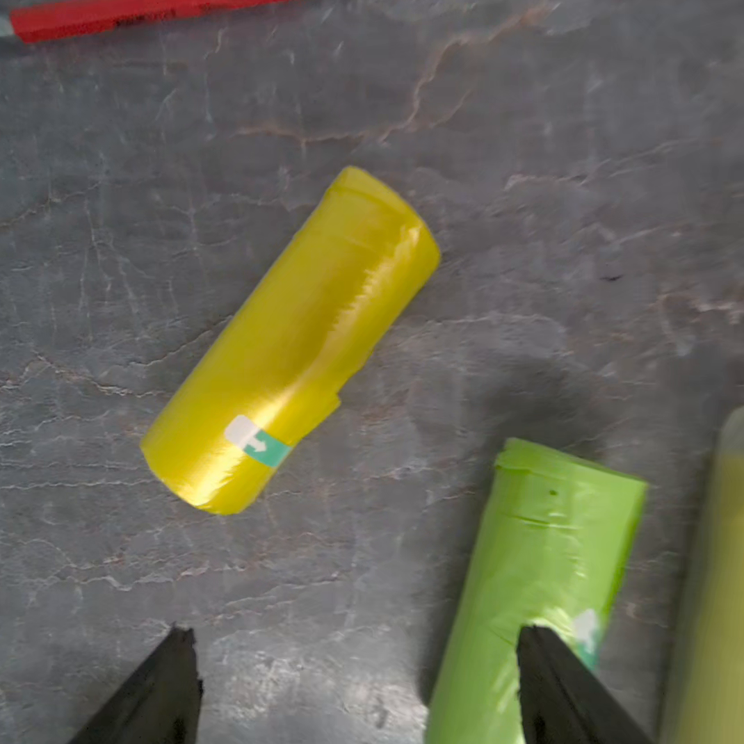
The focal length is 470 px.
1. If you scanned the image starting at its right edge, which would you reach last, the green roll at (564, 508) or the yellow roll at (258, 393)?
the yellow roll
2. Suppose a toy car drives from the green roll at (564, 508) straight to the photo's right side. Does it have to cross the middle of the photo?
no
